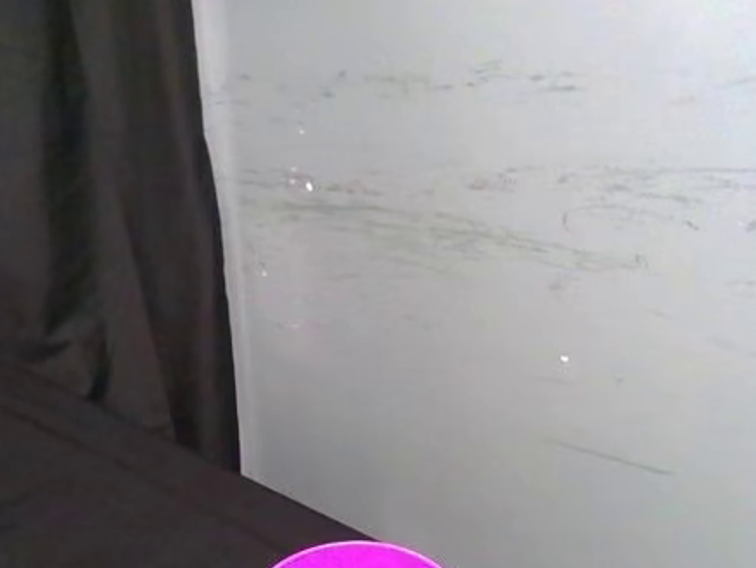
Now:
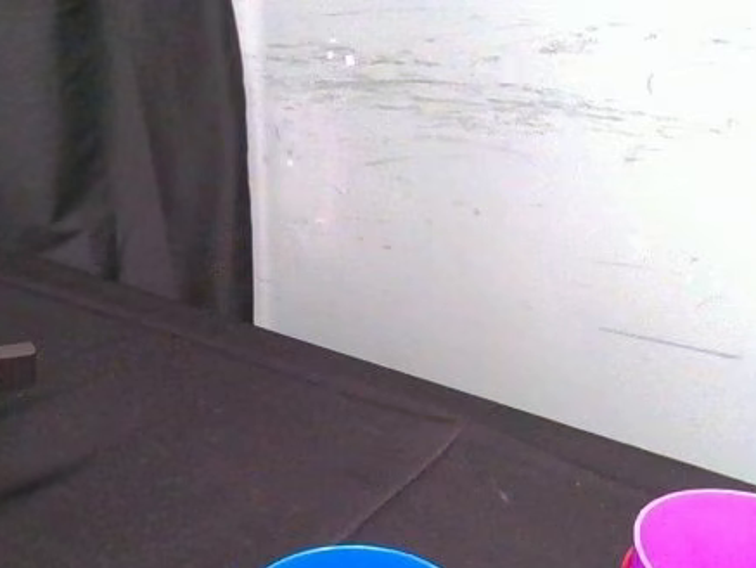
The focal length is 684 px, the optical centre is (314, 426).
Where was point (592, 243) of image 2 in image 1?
[528, 360]
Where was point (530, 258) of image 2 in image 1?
[475, 371]
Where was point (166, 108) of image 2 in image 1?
[148, 230]
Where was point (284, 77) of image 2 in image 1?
[255, 198]
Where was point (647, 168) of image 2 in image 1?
[571, 296]
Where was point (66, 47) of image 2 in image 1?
[54, 186]
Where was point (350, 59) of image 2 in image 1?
[309, 186]
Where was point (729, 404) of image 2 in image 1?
[663, 517]
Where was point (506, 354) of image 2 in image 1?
[460, 456]
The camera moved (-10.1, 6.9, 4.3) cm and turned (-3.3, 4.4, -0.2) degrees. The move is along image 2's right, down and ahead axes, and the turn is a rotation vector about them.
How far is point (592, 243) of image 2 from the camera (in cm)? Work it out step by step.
Same point in image 1: (528, 360)
Lens distortion: small
With the camera's turn undone = (528, 360) rotated by (3.3, -4.4, 0.2) degrees = (473, 322)
Parallax in x = 473 - 592 = -119 px
Pixels from centre = 473 - 314 = 159 px
Depth = (focal length * move right - pixels from centre * move ahead) / parallax = (684 * (-10.1) - 159 * 4.3) / (-119) = (-6908.4 - 683.7) / (-119) = -7592.1 / (-119) = 63.8 cm
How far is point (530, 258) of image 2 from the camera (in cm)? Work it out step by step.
Same point in image 1: (475, 371)
Lens distortion: small
With the camera's turn undone = (475, 371) rotated by (3.3, -4.4, 0.2) degrees = (422, 333)
Parallax in x = 422 - 530 = -108 px
Pixels from centre = 422 - 314 = 108 px
Depth = (focal length * move right - pixels from centre * move ahead) / parallax = (684 * (-10.1) - 108 * 4.3) / (-108) = (-6908.4 - 464.4) / (-108) = -7372.8 / (-108) = 68.3 cm
